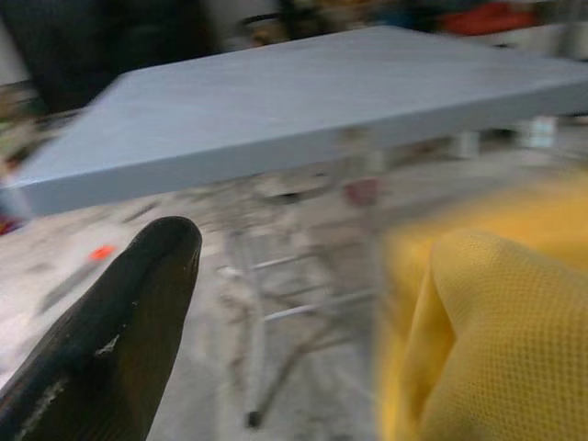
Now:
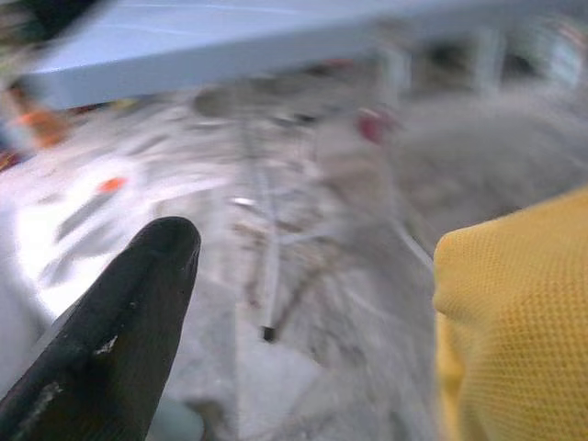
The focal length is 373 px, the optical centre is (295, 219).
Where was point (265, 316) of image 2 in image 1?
[251, 398]
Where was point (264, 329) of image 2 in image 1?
[249, 413]
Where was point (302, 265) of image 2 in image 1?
[290, 339]
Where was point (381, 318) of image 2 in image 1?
[371, 399]
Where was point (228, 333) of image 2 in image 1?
[211, 418]
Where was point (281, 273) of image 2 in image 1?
[268, 349]
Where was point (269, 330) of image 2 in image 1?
[254, 414]
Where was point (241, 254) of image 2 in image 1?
[228, 329]
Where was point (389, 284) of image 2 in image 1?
[378, 360]
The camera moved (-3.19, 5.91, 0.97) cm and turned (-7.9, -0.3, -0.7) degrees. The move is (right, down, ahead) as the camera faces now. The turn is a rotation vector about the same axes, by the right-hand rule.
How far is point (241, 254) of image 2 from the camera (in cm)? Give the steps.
Match in image 1: (228, 329)
Lens distortion: small
With the camera's turn undone = (228, 329) rotated by (7.9, 0.3, 0.7) degrees = (231, 274)
Shift in y = 274 - 254 = 20 px
Pixels from centre = 274 - 219 = 55 px
Depth = (focal length · move down - pixels from centre · move ahead) / shift = (373 · 5.91 - 55 · 0.97) / 20 = (2204.43 - 53.35) / 20 = 2151.08 / 20 = 107.6 cm
